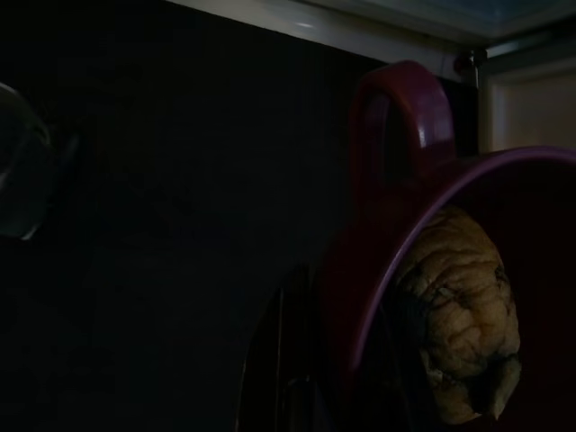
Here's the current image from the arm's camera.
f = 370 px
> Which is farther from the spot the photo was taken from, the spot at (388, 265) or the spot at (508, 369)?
The spot at (508, 369).
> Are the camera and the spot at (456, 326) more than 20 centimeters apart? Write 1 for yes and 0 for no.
0
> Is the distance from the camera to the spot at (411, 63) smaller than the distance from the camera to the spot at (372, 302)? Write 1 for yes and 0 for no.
0
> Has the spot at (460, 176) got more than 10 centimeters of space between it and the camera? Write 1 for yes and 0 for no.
0
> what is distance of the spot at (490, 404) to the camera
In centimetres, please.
9 centimeters.
